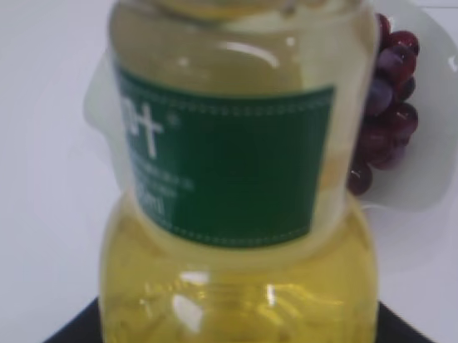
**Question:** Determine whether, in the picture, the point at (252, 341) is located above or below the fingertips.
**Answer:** Below.

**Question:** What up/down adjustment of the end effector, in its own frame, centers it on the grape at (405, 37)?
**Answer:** Up: 6.8 centimetres.

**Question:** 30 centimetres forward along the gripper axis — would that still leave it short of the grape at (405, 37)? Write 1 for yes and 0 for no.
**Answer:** 0

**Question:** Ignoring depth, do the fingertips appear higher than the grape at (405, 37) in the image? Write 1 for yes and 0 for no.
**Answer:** 0.

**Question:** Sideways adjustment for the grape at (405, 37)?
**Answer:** Right: 8.8 centimetres.

